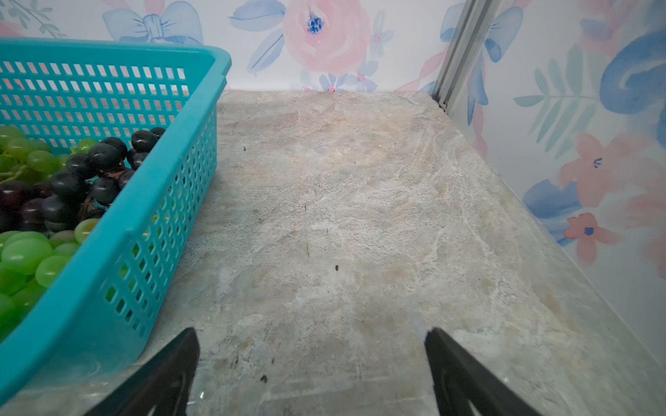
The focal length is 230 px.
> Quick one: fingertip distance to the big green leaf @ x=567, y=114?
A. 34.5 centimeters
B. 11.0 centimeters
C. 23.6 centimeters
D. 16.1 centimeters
A
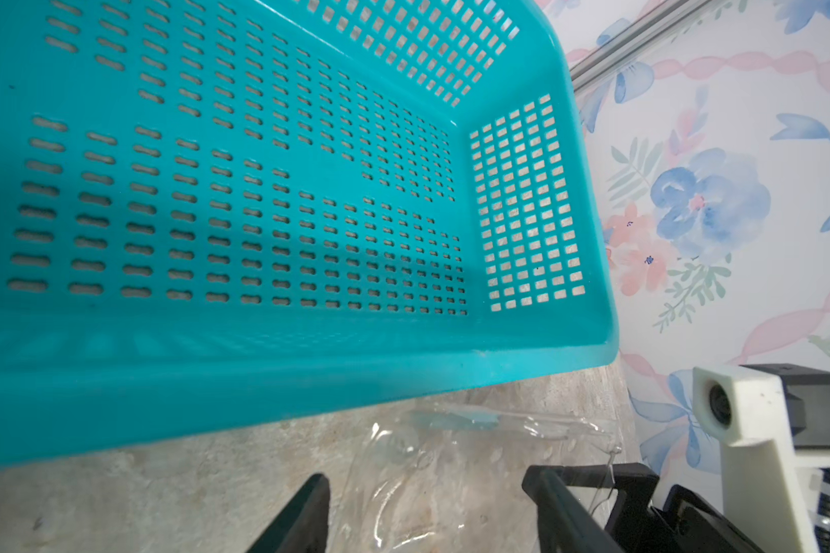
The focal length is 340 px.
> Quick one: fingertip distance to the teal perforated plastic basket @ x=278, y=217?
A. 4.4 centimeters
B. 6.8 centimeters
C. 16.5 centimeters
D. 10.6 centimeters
C
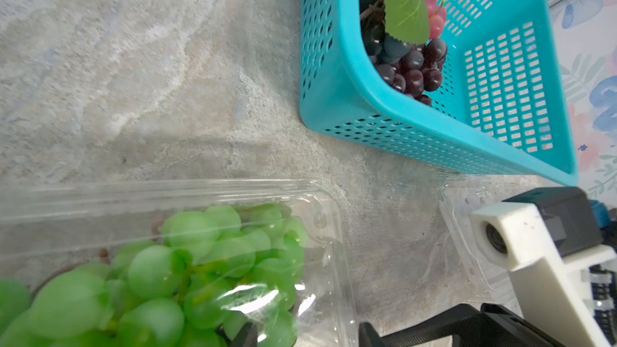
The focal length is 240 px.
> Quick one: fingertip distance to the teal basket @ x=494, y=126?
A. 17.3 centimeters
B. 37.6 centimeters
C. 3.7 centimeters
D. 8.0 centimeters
B
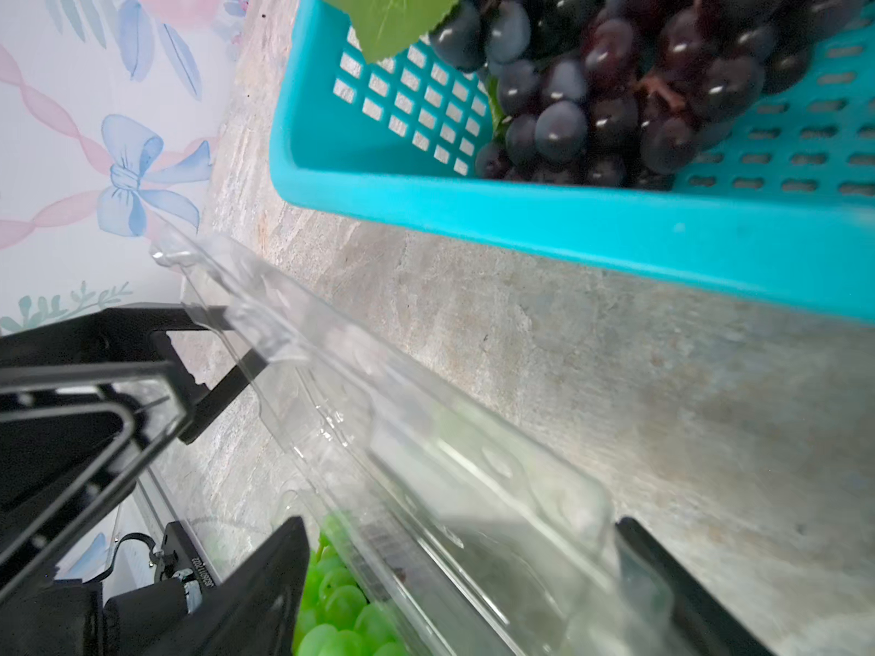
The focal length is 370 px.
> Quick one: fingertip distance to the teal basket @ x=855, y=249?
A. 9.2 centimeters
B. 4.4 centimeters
A
